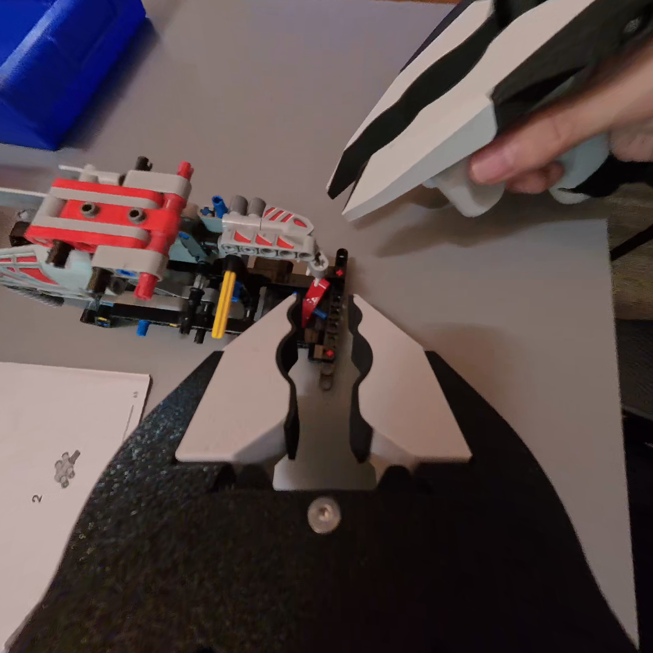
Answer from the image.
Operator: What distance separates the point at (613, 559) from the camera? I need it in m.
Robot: about 0.130 m
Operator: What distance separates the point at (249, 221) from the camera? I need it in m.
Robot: about 0.113 m
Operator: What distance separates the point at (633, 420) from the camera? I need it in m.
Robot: about 0.195 m
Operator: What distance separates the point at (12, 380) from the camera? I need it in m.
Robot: about 0.173 m
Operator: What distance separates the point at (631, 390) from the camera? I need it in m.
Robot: about 0.190 m
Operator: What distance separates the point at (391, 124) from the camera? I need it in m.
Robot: about 0.133 m
